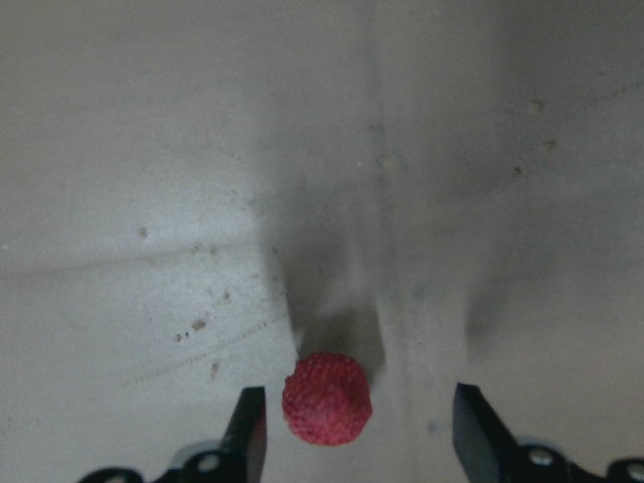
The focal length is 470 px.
### Determine the distance from the surface at 236,186 to the surface at 400,82.
The distance is about 6.4 cm.

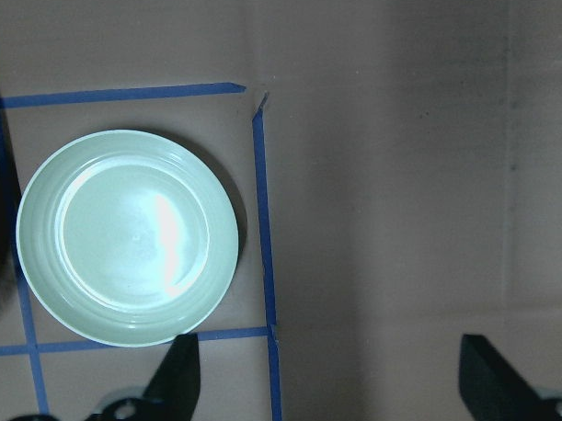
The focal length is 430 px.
### Determine the distance from the surface at 99,154 to the surface at 523,361.
The distance is about 47.6 cm.

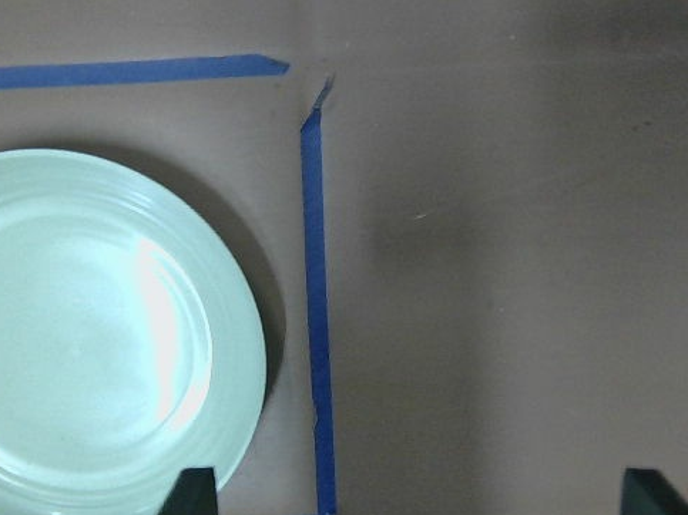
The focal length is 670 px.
### Determine the distance from the surface at 539,390 to the surface at 79,426.
The distance is about 23.9 cm.

